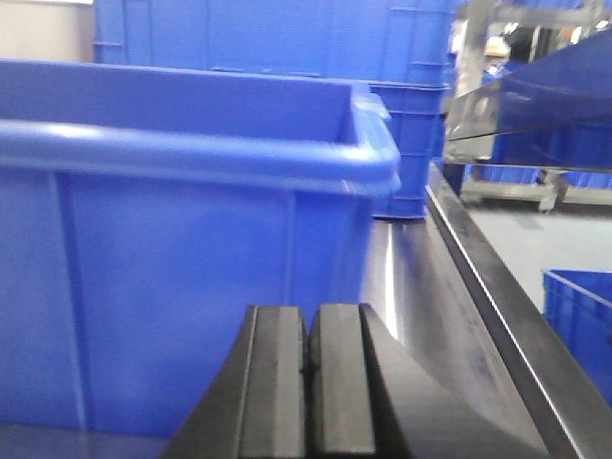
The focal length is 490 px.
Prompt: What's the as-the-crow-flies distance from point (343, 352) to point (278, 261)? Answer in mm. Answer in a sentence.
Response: They're about 122 millimeters apart.

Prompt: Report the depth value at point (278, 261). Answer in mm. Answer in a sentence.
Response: The depth is 220 millimeters.

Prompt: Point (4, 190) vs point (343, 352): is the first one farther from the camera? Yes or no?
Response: yes

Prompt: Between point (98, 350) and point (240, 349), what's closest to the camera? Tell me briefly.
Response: Point (240, 349).

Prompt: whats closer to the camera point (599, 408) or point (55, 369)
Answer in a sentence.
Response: Point (55, 369) is nearer.

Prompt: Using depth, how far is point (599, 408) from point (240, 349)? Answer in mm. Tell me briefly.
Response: Estimated: 284 millimeters.

